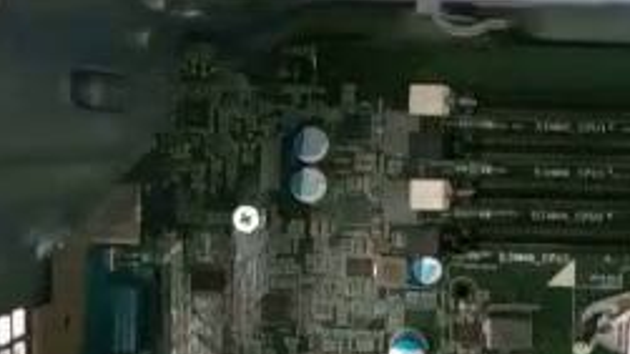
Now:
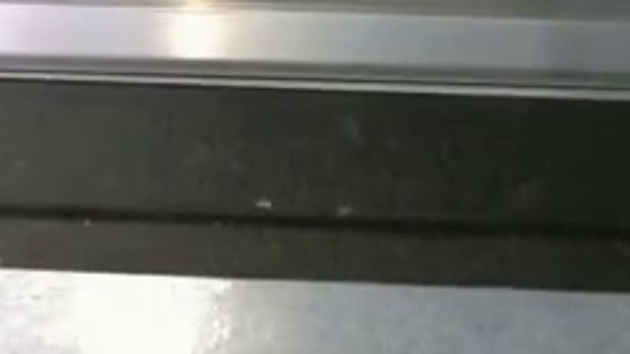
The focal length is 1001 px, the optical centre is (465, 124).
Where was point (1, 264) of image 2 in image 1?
out of view
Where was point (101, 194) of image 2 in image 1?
out of view
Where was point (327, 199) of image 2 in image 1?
out of view
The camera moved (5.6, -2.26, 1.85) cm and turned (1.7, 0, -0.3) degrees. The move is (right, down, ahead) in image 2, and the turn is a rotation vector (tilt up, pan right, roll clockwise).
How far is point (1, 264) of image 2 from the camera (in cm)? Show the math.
Match in image 1: out of view, so can't triangulate
Depth ~ 6.2 cm
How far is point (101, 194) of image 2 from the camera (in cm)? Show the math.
Match in image 1: out of view, so can't triangulate
Depth ~ 6.1 cm
